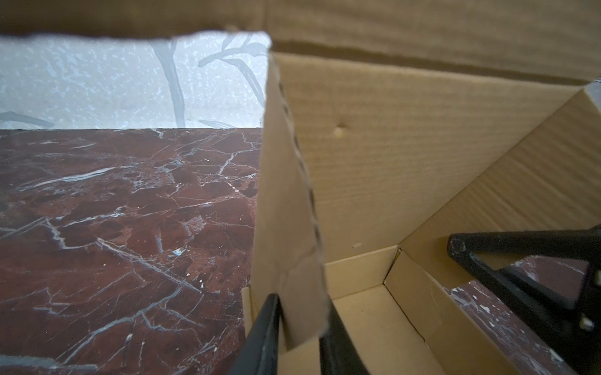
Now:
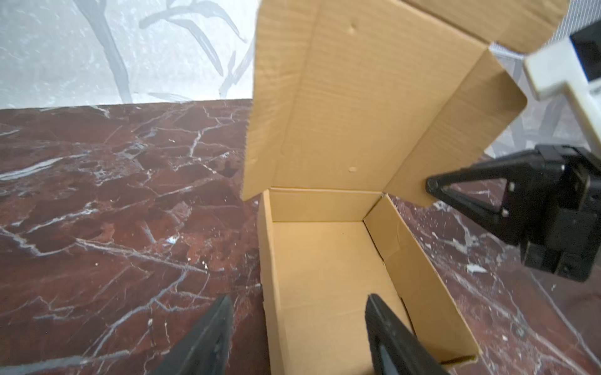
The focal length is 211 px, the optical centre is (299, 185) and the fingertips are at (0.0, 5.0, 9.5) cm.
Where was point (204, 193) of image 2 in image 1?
[221, 210]
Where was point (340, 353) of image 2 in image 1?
out of view
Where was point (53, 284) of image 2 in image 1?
[62, 278]
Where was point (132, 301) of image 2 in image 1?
[120, 309]
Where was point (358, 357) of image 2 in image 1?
out of view
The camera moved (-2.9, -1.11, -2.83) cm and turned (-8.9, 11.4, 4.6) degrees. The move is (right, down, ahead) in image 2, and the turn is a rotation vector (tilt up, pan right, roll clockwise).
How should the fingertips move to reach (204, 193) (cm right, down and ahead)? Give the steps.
Same point in image 1: (221, 210)
Lens distortion: small
Without the rotation = (221, 210) rotated by (8.9, -11.4, -4.6) degrees = (171, 186)
Parallax in x = 171 - 204 = -33 px
Pixels from centre = 171 - 299 = -128 px
Depth = (focal length * move right - pixels from centre * move ahead) / parallax = (211 * (-2.9) - (-128) * (-2.83)) / (-33) = (-611.9 - 362.24) / (-33) = -974.14 / (-33) = 29.5 cm
Right of the camera = (x - centre x) * depth / focal length = (204 - 299) * 29.5 / 211 = -13.3 cm
Down from the camera = (y - centre y) * depth / focal length = (193 - 185) * 29.5 / 211 = 1.1 cm
Offset = (right, down, depth) - fingertips = (-13.3, 1.1, 29.5) - (0.0, 5.0, 9.5) = (-13.3, -3.9, 20.0) cm
Would closing now pinch that exact spot? no
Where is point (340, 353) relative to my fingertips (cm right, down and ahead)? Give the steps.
Same point in image 1: out of view, so can't triangulate
Estimated depth: about 17.8 cm
Right of the camera: about 3.4 cm
Down from the camera: about 13.3 cm
Offset = (right, down, depth) - fingertips = (3.4, 13.3, 17.8) - (0.0, 5.0, 9.5) = (3.4, 8.3, 8.3) cm
Would closing now pinch that exact spot? no
